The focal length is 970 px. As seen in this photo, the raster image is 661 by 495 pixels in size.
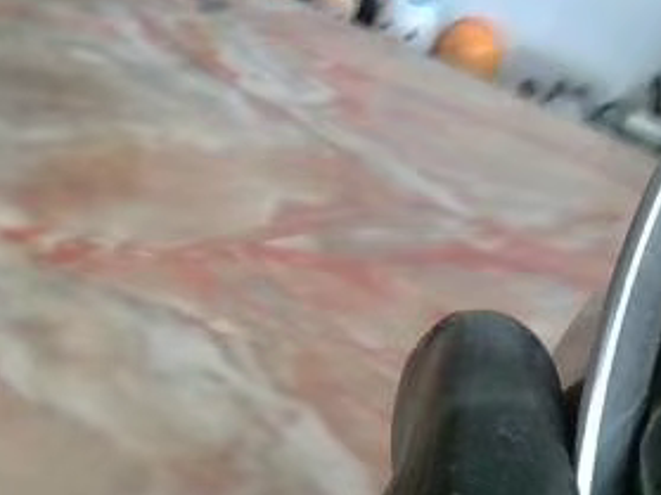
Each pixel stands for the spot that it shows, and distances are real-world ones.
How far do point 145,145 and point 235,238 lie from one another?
0.088 m

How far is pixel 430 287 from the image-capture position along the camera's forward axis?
0.448 metres

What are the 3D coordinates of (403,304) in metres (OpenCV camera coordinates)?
(0.033, 0.025, 0.425)

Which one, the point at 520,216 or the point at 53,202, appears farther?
the point at 520,216

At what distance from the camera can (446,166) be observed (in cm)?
62.1

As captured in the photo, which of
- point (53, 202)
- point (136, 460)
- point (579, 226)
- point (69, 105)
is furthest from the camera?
point (579, 226)

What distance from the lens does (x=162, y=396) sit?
0.311m

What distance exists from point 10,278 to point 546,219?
35.0 centimetres

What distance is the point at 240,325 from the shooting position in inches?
14.34

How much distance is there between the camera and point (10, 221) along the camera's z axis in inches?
15.04

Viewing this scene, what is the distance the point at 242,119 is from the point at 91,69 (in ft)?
0.273

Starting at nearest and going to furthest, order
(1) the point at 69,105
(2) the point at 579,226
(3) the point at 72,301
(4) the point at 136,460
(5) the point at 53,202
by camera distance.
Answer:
(4) the point at 136,460
(3) the point at 72,301
(5) the point at 53,202
(1) the point at 69,105
(2) the point at 579,226

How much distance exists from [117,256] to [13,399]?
0.334ft

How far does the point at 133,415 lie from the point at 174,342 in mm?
46

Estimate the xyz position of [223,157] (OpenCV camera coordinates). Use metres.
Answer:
(-0.052, -0.045, 0.510)

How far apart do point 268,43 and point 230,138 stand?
22.3cm

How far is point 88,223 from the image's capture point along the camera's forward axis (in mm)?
400

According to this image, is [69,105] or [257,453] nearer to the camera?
[257,453]

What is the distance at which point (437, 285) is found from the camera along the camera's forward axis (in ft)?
1.491

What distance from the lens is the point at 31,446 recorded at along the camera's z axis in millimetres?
275

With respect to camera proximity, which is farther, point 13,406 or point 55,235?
point 55,235

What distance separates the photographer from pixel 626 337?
0.240ft

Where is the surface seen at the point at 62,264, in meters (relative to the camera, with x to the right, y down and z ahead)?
(-0.094, 0.007, 0.366)
